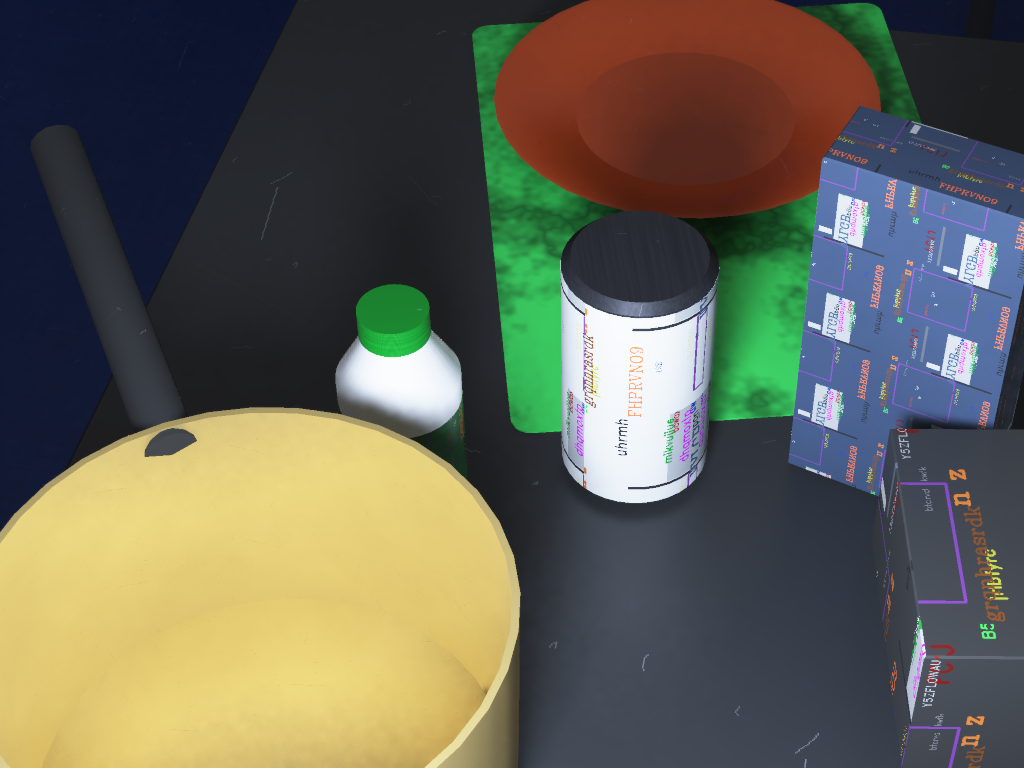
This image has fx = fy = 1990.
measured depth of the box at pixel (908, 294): 80.5cm
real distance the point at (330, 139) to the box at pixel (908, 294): 39.5cm
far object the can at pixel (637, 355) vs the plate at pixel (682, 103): the plate
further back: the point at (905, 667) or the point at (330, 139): the point at (330, 139)
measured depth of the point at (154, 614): 83.2cm
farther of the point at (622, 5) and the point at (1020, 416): the point at (622, 5)
